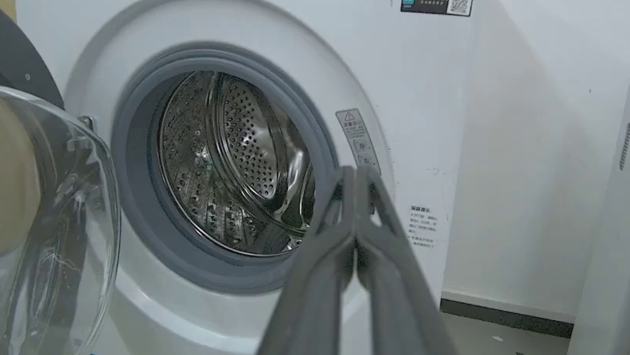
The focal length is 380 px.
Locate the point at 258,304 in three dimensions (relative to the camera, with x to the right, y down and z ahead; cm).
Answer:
(-7.7, 17.3, 54.4)

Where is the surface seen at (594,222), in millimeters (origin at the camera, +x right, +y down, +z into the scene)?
(620, 100, 794)

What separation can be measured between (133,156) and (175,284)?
0.19 metres

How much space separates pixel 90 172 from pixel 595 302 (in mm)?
800

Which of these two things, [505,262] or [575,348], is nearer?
[575,348]

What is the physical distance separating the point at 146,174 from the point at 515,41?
2.454 ft

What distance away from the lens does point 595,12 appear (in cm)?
68.4

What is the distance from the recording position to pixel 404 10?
0.35m

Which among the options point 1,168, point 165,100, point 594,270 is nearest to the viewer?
point 1,168

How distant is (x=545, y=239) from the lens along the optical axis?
0.84 metres

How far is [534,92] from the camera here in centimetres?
76.8

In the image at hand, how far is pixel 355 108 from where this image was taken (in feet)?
1.36

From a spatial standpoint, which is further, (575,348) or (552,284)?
(552,284)

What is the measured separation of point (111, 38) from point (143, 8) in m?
0.07

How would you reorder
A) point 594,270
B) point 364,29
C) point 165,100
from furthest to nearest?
1. point 594,270
2. point 165,100
3. point 364,29

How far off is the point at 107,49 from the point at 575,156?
883 mm

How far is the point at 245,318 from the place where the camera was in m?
0.56

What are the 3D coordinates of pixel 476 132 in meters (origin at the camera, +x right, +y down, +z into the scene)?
(0.366, -0.101, 0.832)

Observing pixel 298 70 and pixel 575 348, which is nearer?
pixel 298 70

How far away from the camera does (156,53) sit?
489 mm

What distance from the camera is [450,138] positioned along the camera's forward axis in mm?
371

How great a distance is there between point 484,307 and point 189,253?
0.74 meters

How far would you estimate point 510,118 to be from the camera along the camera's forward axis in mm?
800
